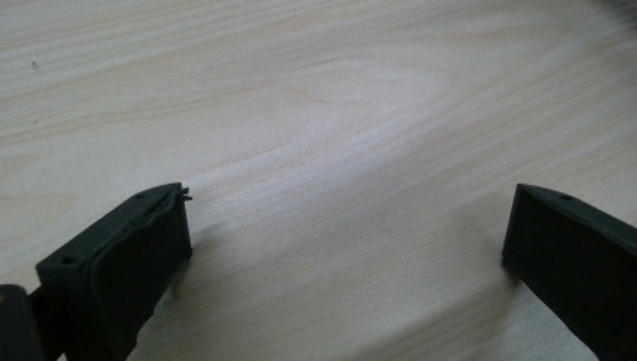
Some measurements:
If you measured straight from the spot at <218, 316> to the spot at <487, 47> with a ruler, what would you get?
approx 149 mm
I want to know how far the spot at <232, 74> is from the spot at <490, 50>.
Roughly 111 mm in a straight line.
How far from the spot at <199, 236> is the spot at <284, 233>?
Straight line: 26 mm.
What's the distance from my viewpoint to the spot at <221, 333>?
Roughly 88 mm.
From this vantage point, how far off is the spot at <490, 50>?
The camera is 140 mm from the spot at <490, 50>.
